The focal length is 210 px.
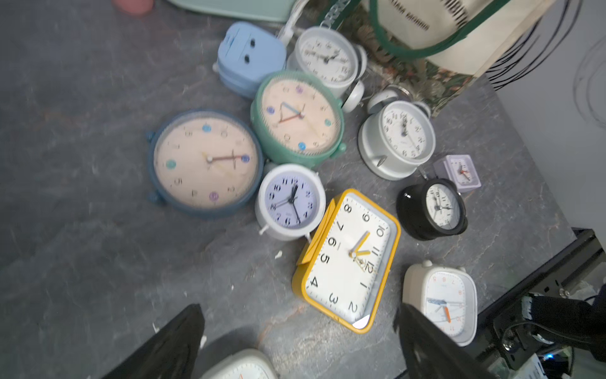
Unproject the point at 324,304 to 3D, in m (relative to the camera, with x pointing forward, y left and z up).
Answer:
(0.246, -0.027, -0.122)

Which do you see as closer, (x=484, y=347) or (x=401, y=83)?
(x=484, y=347)

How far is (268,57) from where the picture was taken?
30.6 cm

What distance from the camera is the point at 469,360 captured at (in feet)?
0.205

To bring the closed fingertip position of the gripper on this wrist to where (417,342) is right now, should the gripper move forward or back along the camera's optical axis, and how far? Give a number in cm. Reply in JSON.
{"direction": "back", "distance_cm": 1.7}

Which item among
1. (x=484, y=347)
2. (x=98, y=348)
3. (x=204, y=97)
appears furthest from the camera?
(x=484, y=347)

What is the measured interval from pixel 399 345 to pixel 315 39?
0.441 metres

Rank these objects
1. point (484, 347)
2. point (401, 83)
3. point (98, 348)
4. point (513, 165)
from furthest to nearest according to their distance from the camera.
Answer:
point (513, 165)
point (401, 83)
point (484, 347)
point (98, 348)

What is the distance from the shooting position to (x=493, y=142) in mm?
468

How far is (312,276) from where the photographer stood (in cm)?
25.0

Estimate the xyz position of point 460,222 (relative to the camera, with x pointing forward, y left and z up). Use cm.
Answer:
(31.6, -23.9, -4.3)

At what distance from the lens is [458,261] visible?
0.354 meters

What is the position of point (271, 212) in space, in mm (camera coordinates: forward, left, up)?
(256, 36, -24)

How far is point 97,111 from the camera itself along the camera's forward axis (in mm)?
259

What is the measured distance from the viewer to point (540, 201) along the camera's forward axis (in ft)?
1.511

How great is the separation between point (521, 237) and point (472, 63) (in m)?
0.326

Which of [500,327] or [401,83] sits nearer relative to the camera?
[500,327]

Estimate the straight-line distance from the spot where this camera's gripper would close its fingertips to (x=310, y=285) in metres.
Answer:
0.160

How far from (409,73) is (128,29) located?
0.455 meters

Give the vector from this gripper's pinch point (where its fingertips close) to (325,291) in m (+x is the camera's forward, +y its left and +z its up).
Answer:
(0.155, -0.029, -0.060)

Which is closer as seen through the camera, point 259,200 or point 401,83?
point 259,200

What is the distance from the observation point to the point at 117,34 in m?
0.292

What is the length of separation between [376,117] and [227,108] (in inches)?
8.95

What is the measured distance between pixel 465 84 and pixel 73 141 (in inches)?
22.72

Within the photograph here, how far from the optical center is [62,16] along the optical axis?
0.911ft

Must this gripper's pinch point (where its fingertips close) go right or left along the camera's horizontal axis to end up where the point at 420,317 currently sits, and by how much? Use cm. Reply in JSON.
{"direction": "right", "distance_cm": 4.6}

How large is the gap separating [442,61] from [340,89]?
0.177 m
